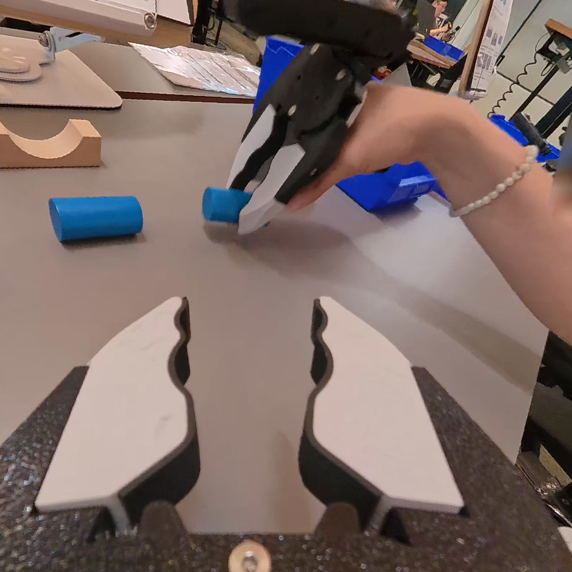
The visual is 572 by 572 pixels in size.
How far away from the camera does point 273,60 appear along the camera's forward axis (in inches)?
21.44

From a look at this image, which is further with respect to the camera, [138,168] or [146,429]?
[138,168]

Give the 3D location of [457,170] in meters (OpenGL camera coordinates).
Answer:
(0.133, 0.087, -0.303)

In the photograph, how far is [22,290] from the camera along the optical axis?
0.208m

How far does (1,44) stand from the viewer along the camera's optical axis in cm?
40.8

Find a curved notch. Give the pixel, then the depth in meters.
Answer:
(37, 143), 0.305 meters

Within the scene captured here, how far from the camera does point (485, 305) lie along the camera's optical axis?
46.2 cm

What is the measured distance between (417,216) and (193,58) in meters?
0.507

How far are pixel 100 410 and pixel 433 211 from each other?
25.64 inches

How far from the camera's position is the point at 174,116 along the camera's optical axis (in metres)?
0.485

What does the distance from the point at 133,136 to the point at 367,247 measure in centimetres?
30.5

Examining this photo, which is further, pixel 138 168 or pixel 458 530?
pixel 138 168

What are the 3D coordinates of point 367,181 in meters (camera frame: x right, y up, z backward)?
(0.105, 0.135, -0.503)

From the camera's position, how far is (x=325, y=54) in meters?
0.268

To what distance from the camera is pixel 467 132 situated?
0.946 ft

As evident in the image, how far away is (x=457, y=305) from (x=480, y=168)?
190 mm

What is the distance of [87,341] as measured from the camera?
0.201m
